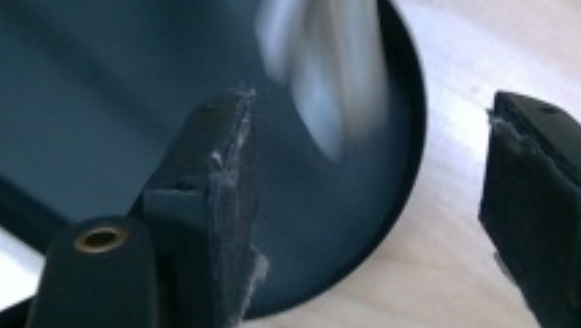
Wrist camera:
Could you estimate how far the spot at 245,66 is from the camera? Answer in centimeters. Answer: 24.7 centimeters.
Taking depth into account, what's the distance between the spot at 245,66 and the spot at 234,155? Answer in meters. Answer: 0.163 meters.
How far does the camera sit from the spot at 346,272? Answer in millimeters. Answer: 229 millimeters.
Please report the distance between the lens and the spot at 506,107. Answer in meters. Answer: 0.098 meters.
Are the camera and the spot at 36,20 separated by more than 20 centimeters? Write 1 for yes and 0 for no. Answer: 1
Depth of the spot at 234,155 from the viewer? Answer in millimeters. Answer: 89 millimeters.
